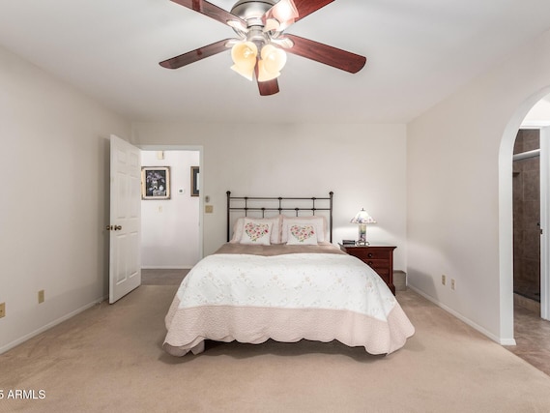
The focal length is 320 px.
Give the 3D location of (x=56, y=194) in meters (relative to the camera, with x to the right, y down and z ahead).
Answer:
(-2.16, -0.12, 3.24)

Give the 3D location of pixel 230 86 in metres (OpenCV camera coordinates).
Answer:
(-0.46, -1.26, 3.36)

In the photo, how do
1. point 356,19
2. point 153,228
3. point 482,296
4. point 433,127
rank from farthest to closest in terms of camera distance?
point 153,228 → point 433,127 → point 482,296 → point 356,19

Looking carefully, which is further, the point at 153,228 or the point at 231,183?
the point at 153,228

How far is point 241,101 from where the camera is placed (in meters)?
3.81

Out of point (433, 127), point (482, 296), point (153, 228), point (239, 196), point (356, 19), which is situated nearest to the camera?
point (356, 19)

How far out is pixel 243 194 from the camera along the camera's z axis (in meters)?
4.77

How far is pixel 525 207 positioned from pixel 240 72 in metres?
4.16

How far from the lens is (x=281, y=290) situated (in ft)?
8.08

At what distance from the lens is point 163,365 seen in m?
2.37

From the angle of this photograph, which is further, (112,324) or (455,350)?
(112,324)

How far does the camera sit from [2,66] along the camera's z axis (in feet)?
8.69

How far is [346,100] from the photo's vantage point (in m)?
3.73

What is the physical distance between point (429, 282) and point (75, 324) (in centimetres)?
399

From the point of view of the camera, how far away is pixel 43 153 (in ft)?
10.0

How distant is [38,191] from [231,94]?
6.88 feet

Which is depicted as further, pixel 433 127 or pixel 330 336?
pixel 433 127

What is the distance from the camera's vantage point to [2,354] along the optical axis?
101 inches

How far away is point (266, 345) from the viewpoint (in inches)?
105

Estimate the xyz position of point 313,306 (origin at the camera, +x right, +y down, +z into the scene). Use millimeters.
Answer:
(299, 764, 2442)

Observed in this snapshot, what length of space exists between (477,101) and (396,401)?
2.72 meters

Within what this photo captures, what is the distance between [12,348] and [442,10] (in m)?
4.06

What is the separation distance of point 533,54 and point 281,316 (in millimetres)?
2756
